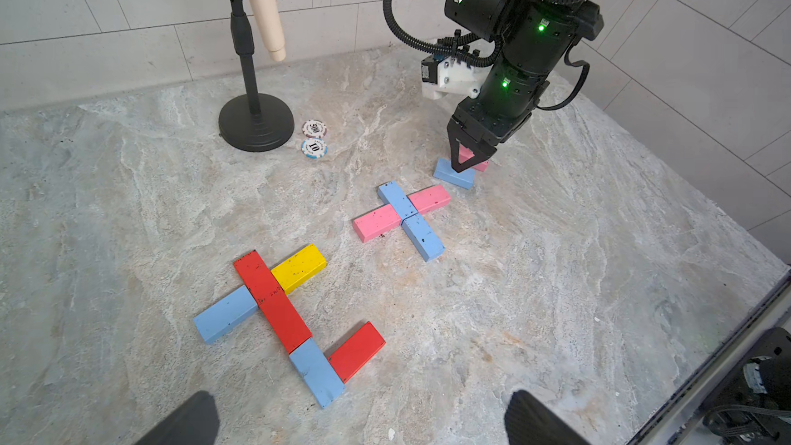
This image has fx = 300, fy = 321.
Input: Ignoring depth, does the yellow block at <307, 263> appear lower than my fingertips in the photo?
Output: No
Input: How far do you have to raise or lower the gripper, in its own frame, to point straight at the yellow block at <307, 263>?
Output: 114 mm down
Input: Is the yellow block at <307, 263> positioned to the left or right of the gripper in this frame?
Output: Left
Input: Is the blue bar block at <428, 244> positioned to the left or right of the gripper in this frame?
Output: Right
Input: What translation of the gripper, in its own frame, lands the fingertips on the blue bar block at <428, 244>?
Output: 87 mm to the right, 115 mm down, 291 mm forward
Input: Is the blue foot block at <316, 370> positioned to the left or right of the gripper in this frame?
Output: Left
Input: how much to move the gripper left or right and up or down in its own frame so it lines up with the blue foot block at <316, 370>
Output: 47 mm to the left, 173 mm down
